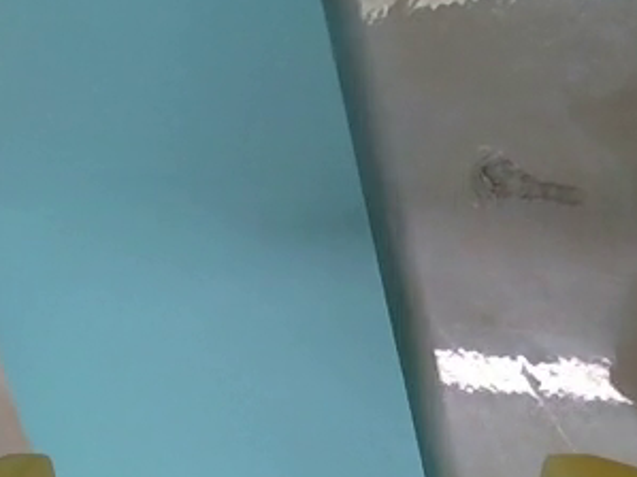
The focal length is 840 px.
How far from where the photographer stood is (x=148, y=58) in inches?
5.07

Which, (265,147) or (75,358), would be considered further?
(75,358)

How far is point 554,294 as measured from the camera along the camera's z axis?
0.108 m

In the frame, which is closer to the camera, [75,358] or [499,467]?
[499,467]

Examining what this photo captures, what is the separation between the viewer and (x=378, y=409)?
12.8 centimetres

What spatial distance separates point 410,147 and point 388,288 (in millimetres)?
21

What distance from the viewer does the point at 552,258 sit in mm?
107

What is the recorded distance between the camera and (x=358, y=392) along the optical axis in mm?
129

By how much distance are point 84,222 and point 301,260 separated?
1.77 inches

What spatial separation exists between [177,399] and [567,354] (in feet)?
0.233

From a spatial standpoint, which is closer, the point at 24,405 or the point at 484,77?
the point at 484,77

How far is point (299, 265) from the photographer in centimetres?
12.7

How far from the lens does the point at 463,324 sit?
11.6 centimetres

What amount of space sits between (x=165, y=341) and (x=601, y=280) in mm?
76

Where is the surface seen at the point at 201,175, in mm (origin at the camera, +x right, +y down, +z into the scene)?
(-18, -10, 131)

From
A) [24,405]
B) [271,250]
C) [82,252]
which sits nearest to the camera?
[271,250]

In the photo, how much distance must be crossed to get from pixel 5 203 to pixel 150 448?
5.4 cm

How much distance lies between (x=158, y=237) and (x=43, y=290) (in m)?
0.034

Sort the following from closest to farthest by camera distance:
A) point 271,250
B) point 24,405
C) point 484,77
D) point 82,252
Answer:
1. point 484,77
2. point 271,250
3. point 82,252
4. point 24,405

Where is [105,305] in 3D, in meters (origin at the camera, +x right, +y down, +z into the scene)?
(-0.039, 0.012, 0.152)

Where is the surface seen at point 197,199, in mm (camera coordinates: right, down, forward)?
(-19, -6, 133)

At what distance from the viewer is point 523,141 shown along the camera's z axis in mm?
104

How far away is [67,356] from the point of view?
163mm
